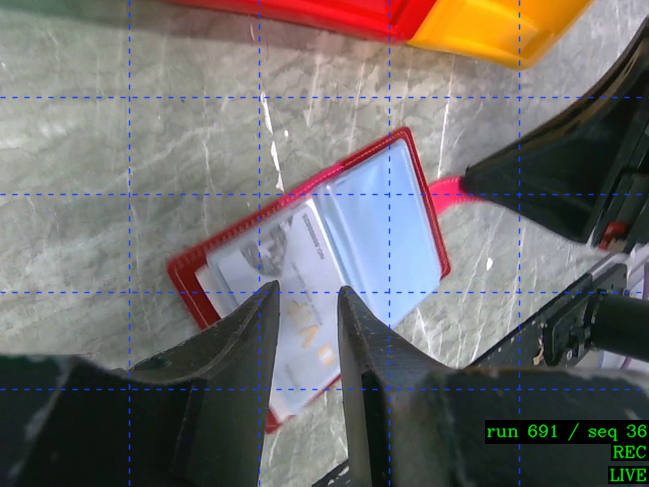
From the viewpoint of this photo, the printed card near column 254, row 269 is 18.5 cm away.
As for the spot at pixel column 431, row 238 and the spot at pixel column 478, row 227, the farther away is the spot at pixel column 478, row 227.
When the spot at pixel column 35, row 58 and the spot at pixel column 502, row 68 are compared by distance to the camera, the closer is the spot at pixel column 35, row 58.
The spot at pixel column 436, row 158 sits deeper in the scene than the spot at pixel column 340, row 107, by 5.1 cm.
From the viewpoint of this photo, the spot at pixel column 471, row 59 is 26.9 cm away.
